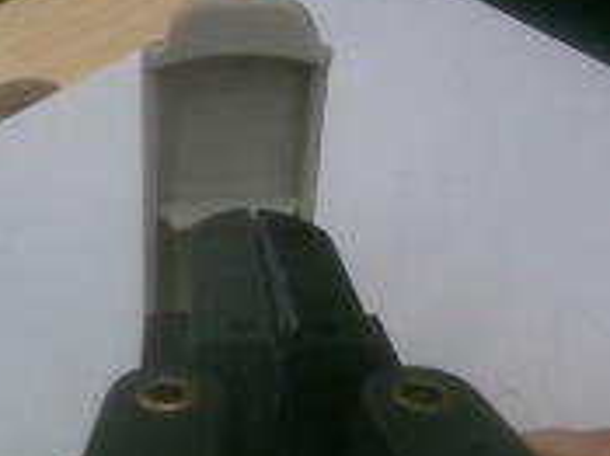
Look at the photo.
Prompt: What's the distance from my viewpoint to the spot at pixel (465,415) in centimetres? Format: JSON
Response: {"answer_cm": 7.2}

Prompt: Ranking the spot at pixel (71,426) and the spot at pixel (409,154) by distance from the camera, which comes out farther? Format: JSON
Response: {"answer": "spot at pixel (409,154)"}

Prompt: Which one is closer up, the spot at pixel (517,151) or the spot at pixel (106,283)? Format: JSON
Response: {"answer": "spot at pixel (106,283)"}

Prompt: What distance is the spot at pixel (517,81) from the camera at in centimetres? Format: JSON
Response: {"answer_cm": 42.8}

Prompt: Depth reading at the spot at pixel (576,109) in centimetres? Format: JSON
Response: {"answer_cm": 42.0}

